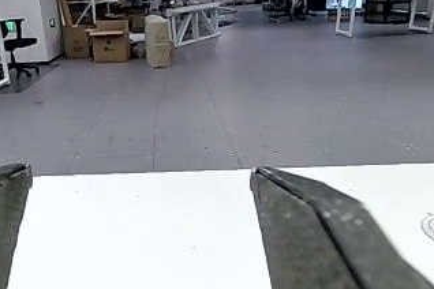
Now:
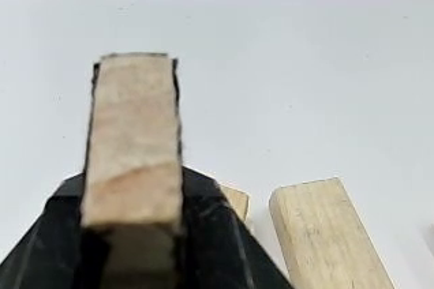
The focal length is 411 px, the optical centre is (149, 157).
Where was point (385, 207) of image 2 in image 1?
out of view
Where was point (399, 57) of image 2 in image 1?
hidden
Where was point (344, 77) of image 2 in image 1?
hidden
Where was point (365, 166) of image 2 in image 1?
out of view
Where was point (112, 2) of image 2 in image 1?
[68, 184]
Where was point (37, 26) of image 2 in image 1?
out of view
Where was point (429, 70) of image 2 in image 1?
hidden
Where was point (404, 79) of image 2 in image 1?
hidden
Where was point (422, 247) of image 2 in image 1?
out of view
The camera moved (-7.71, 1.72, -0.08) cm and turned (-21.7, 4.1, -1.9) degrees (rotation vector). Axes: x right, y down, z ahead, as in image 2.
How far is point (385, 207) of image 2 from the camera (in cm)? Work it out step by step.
Match in image 1: out of view, so can't triangulate
Estimated depth ≈ 22.3 cm
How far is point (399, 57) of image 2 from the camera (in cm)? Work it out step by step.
Match in image 1: hidden, so can't triangulate
Estimated depth ≈ 32.9 cm
